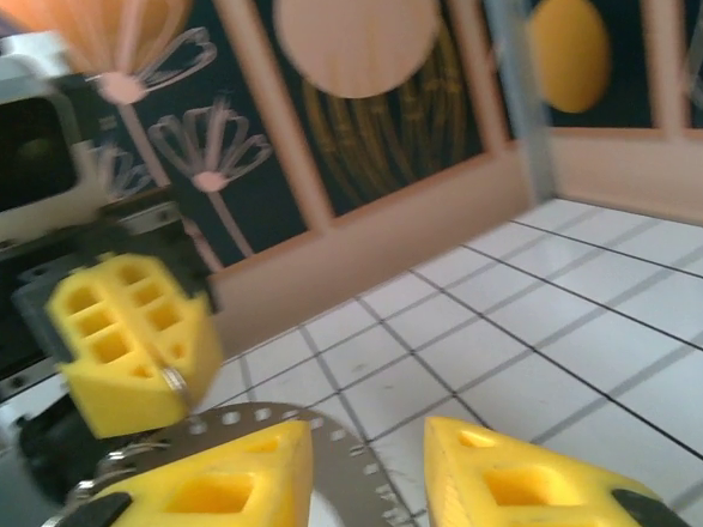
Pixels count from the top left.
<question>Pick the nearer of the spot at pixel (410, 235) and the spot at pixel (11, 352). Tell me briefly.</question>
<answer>the spot at pixel (11, 352)</answer>
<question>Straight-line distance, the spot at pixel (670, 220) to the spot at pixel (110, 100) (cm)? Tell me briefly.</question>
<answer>approx 78.4 cm</answer>
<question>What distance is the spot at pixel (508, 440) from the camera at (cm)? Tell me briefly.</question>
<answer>7.8 cm or so.</answer>
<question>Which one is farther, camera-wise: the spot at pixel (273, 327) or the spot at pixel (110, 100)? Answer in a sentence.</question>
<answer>The spot at pixel (273, 327) is the more distant one.</answer>
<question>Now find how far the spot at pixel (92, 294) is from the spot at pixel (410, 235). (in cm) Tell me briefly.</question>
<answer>Roughly 70.1 cm in a straight line.</answer>
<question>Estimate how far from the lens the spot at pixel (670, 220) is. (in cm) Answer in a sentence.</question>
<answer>I'd say 63.4 cm.</answer>
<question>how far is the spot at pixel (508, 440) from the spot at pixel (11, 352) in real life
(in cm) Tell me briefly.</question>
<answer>Best guess: 19.3 cm.</answer>
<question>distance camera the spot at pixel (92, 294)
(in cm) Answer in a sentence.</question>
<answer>I'd estimate 17.0 cm.</answer>
